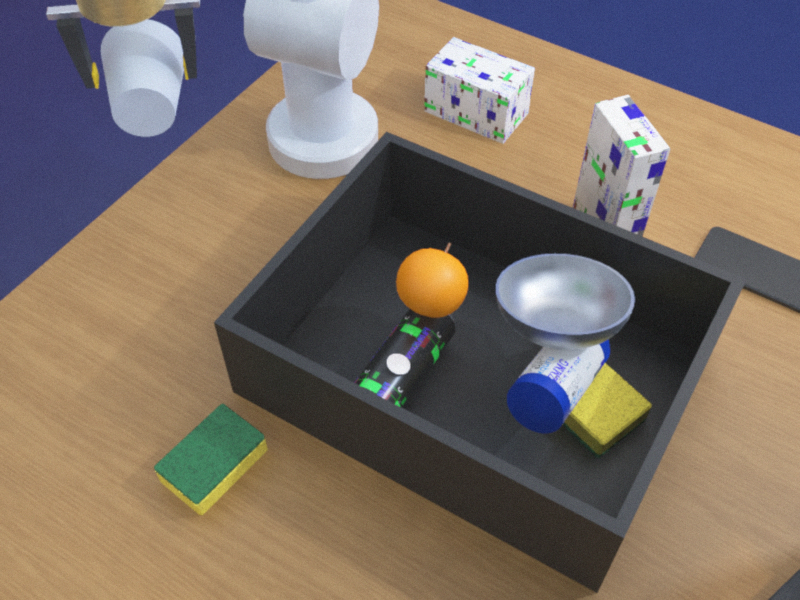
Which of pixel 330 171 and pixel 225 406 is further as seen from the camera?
pixel 330 171

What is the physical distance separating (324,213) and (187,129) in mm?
1501

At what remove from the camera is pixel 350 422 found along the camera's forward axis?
2.685 feet

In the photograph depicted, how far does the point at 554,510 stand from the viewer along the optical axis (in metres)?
0.73

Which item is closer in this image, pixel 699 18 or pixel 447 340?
pixel 447 340

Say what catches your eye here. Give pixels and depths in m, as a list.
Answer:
- bottle (554, 386): 0.794 m

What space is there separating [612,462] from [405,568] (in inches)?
8.82

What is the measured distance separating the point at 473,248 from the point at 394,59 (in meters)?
0.36

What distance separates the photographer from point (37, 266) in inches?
79.41

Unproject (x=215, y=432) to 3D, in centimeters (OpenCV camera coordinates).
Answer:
(-17.5, 12.6, 85.8)

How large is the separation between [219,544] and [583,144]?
2.165 ft

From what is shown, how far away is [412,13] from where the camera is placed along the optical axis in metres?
1.31

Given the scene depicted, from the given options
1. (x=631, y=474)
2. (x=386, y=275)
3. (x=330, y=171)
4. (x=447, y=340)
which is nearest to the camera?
(x=631, y=474)

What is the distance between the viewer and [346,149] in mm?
1088

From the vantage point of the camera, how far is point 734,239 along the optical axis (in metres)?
1.03

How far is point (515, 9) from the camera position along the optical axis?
260.5 cm

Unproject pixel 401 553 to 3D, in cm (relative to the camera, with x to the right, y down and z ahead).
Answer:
(0.1, 22.8, 81.6)

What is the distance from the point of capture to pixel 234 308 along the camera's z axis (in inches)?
32.86
